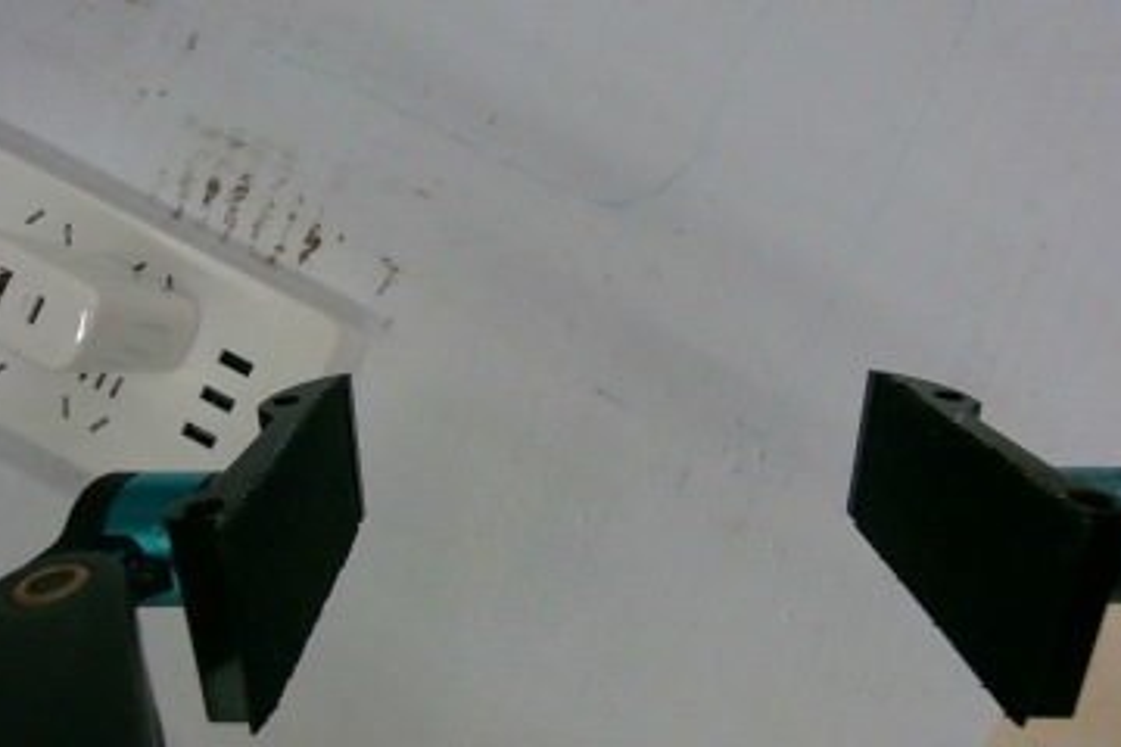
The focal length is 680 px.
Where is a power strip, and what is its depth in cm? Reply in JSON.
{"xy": [154, 381], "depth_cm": 23.2}
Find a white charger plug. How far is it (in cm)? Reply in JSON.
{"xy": [60, 306], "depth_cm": 18.7}
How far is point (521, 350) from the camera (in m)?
0.254
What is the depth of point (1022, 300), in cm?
24.5
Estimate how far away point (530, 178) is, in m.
0.257
